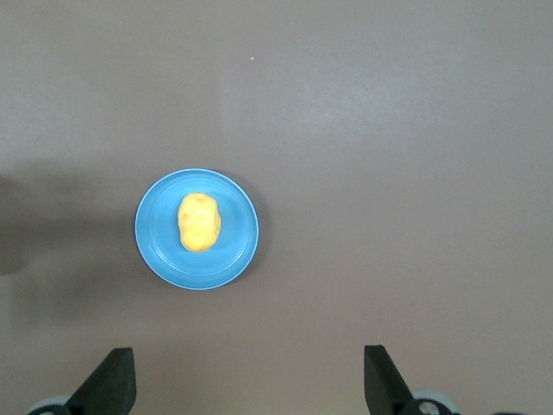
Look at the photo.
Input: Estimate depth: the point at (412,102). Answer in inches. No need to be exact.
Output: ~24 inches
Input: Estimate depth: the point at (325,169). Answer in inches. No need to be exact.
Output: ~25 inches
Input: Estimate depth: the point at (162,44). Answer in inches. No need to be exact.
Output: ~24 inches
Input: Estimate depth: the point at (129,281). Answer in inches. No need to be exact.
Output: ~26 inches
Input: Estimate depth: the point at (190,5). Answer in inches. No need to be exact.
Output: ~23 inches
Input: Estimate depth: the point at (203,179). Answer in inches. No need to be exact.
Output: ~25 inches
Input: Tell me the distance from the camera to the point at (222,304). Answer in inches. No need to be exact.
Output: ~26 inches
